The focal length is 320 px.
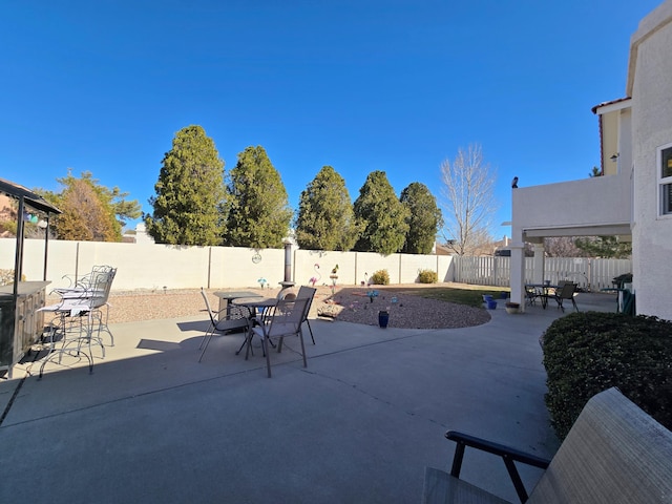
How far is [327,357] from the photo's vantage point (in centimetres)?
481

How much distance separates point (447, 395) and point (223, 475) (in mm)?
2456

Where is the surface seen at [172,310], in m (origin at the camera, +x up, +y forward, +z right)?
(-1.60, 8.70, -4.47)

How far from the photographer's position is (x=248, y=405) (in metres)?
3.19

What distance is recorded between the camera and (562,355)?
8.78ft

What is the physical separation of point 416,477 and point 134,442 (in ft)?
7.16

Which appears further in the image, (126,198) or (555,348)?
(126,198)

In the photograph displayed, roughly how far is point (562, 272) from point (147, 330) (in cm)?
1898

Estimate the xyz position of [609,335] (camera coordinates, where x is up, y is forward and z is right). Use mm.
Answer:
(-727, 2768, 2383)

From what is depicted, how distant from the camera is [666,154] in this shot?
15.4 ft

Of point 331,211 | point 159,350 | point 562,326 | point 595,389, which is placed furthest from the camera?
point 331,211

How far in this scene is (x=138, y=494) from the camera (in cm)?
198

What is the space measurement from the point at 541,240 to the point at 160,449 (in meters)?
14.4

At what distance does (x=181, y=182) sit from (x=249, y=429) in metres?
12.8

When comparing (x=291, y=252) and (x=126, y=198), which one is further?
(x=126, y=198)

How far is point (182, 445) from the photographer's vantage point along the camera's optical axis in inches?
98.1

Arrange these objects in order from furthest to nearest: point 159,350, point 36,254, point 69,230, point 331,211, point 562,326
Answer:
point 331,211, point 69,230, point 36,254, point 159,350, point 562,326

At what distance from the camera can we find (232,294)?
6336 mm

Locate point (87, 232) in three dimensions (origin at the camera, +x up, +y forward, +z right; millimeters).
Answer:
(827, 13523, -10572)

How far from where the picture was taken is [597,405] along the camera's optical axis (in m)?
1.29

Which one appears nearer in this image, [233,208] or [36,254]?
[36,254]

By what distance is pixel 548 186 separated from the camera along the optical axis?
9.33 metres

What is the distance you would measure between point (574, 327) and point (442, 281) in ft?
62.3
